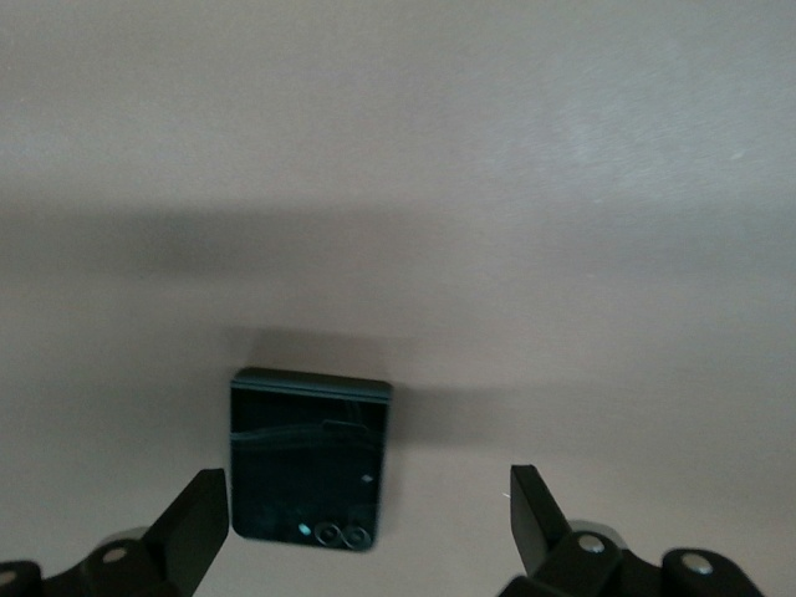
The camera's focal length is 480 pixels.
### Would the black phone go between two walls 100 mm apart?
yes

